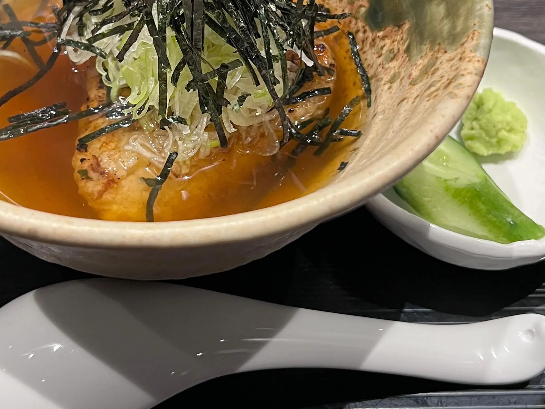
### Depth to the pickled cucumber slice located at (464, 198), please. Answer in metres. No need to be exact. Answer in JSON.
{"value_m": 0.28}

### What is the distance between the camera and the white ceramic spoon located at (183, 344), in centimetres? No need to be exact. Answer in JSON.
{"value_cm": 26}

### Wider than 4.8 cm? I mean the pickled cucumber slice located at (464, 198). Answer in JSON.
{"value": false}

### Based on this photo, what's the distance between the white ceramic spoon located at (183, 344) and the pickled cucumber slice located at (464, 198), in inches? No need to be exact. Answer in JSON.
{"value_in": 4}

